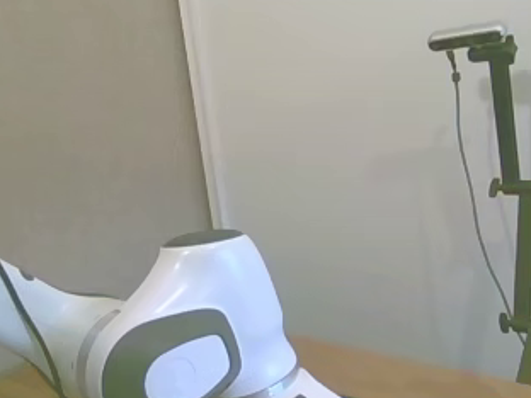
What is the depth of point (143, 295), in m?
0.503
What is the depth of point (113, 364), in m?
0.465
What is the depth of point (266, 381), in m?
0.535
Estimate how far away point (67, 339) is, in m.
0.534
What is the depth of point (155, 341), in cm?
47.0
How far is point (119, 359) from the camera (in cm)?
46.4
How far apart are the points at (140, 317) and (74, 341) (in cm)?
7.3
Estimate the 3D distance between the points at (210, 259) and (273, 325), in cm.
7.8
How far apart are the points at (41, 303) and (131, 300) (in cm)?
9.1
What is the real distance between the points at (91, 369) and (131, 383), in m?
0.038
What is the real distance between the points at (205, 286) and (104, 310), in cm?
8.6
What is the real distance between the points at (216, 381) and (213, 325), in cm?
4.1
